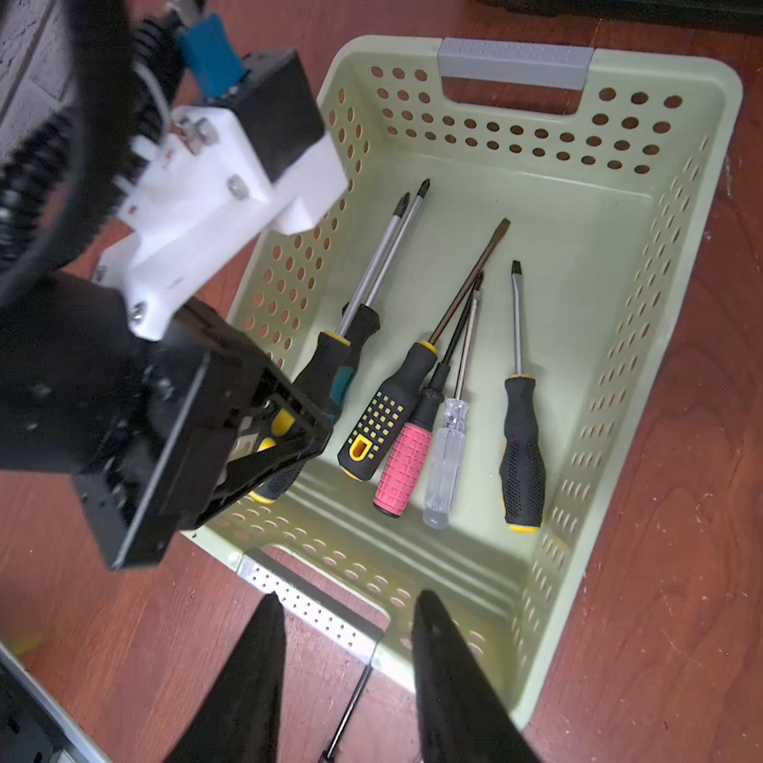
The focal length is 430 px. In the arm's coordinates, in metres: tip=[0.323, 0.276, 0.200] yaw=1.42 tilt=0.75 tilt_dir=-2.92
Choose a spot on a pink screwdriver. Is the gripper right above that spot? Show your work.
Pink screwdriver: at (404, 467)
Where the gripper would land: (453, 531)
Gap right in the image ~ -0.027 m
Gap up in the image ~ 0.035 m
Image right, in the arm's axes = (cos(yaw), sin(yaw)) = (cos(1.42), sin(1.42)) = (0.150, 0.989)
Image up, in the arm's axes = (-sin(yaw), cos(yaw)) = (-0.989, 0.150)
Move = gap right * image right + gap up * image up = -0.027 * (0.150, 0.989) + 0.035 * (-0.989, 0.150) = (-0.039, -0.021) m
New position = tip + move = (0.323, 0.276) + (-0.039, -0.021) = (0.284, 0.255) m
Length of the move = sqrt((-0.039)**2 + (-0.021)**2) = 0.044 m
Lined up (within 0.02 m)? 0.044 >= 0.02, so no
